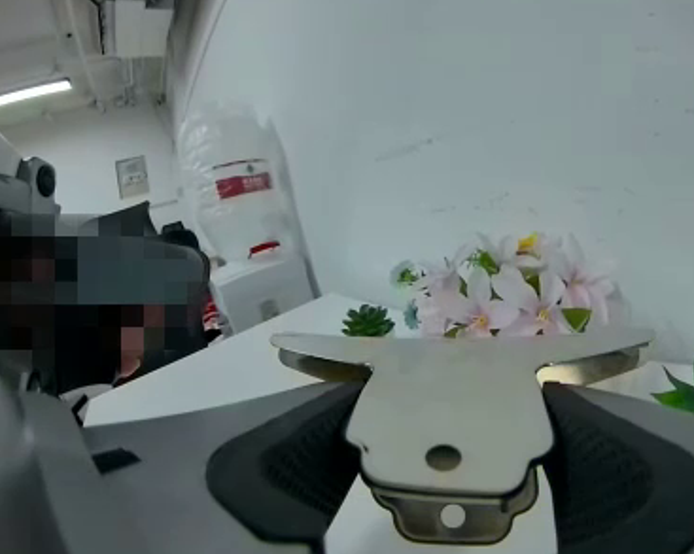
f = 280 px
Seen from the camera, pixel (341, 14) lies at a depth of 51.4 cm.
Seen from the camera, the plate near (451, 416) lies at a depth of 7.5 cm.
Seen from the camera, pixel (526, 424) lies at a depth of 6.4 cm.
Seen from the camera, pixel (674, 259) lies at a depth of 18.2 cm.
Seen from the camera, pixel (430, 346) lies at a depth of 10.1 cm.
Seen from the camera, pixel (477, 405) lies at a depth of 7.5 cm.
